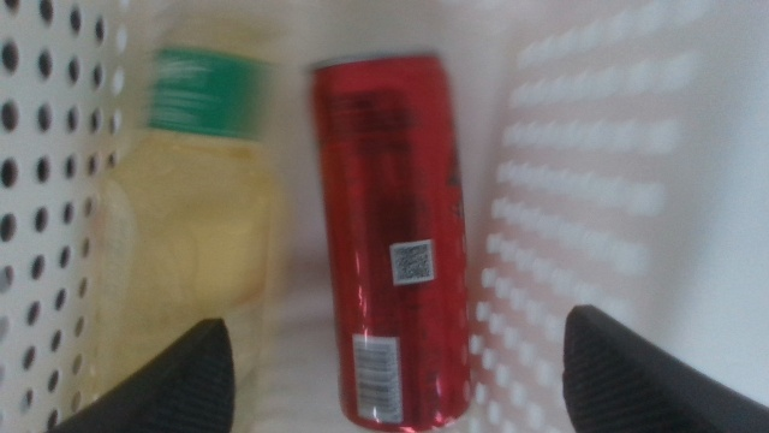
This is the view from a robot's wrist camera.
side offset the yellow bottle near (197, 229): Left by 6 cm
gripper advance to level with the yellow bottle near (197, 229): 6 cm
